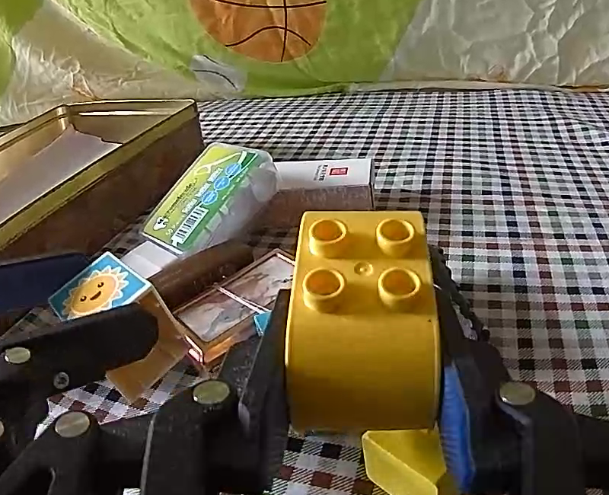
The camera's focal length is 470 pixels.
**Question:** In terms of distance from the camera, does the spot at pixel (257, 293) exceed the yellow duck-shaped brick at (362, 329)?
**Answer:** yes

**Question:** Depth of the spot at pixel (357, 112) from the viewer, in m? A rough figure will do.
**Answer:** approximately 0.45 m

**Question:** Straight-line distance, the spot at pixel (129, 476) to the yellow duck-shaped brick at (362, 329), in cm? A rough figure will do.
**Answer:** approximately 5 cm

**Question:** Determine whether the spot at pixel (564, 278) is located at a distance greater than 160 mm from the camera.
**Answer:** yes

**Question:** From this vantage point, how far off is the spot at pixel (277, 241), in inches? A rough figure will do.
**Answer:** approximately 11 in

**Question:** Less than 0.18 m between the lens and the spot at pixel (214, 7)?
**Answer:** no

